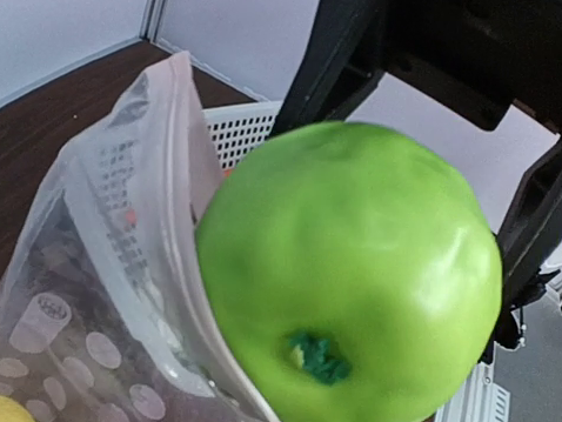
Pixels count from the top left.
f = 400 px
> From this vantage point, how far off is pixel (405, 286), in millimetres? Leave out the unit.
60
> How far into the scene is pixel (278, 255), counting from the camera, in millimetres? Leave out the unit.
64
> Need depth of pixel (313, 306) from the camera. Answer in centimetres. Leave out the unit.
6.3
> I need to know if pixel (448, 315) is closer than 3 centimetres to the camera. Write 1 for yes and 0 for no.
0
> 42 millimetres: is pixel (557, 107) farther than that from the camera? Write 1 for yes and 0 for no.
1
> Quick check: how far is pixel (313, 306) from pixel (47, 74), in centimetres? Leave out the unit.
65.2
